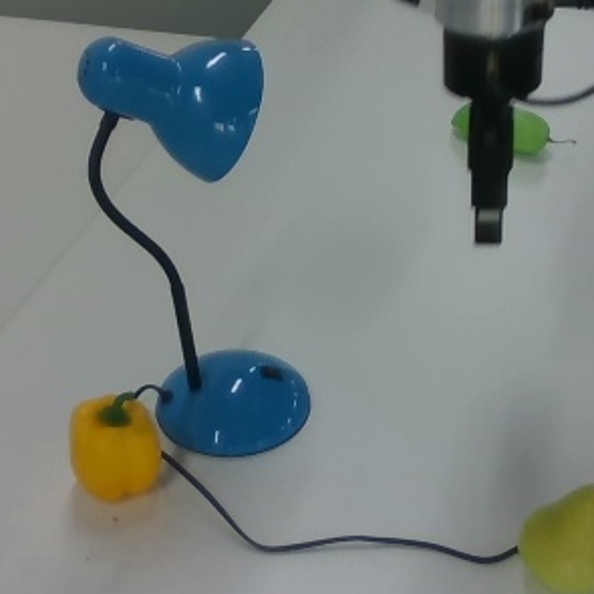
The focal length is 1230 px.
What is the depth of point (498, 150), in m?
0.894
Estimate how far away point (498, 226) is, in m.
0.955
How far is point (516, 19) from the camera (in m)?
0.868
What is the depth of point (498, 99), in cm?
90.6
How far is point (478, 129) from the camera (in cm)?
91.9
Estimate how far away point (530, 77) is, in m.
0.906
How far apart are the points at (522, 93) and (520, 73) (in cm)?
1.7
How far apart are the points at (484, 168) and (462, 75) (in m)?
0.071
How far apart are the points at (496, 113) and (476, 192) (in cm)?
6.0
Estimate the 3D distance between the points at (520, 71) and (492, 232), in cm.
12.6
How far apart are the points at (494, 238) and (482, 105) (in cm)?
10.6
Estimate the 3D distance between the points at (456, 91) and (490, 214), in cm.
9.8
